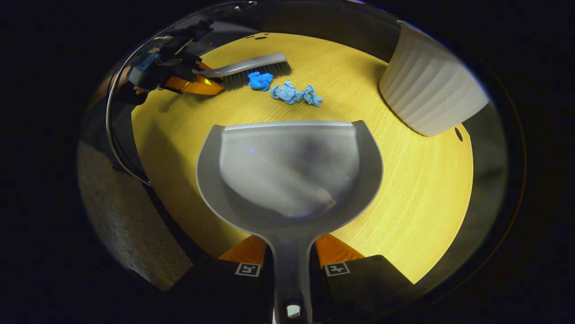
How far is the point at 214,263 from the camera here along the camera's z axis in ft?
0.200

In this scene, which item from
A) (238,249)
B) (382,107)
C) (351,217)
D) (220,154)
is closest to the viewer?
(238,249)

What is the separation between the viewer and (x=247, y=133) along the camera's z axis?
0.597 ft

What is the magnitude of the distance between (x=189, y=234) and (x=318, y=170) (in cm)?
23.1

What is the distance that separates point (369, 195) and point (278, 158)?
0.380 feet

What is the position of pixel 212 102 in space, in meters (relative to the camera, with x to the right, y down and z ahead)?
(-0.156, -0.147, 0.240)

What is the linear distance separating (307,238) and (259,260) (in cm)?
4.6

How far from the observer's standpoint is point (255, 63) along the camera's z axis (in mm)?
200

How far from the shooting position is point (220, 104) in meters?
0.236

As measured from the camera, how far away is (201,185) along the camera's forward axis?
5.05 inches

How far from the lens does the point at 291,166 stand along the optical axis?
175 mm

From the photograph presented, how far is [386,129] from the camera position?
20.5cm

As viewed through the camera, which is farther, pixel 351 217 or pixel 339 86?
pixel 339 86

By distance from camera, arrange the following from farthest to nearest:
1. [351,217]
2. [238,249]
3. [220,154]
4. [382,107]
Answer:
[382,107]
[220,154]
[351,217]
[238,249]

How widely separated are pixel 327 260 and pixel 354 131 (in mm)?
172

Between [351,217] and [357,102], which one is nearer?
[351,217]

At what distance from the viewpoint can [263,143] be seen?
180mm

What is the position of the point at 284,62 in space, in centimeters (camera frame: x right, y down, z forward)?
(-0.8, -25.0, 23.2)

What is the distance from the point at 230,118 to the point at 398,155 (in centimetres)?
29.9

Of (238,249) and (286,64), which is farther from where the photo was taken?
(286,64)

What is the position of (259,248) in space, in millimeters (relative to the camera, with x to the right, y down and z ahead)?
(-23, 76, 96)

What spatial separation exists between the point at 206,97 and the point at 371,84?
381mm

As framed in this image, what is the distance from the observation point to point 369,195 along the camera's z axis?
0.123 meters
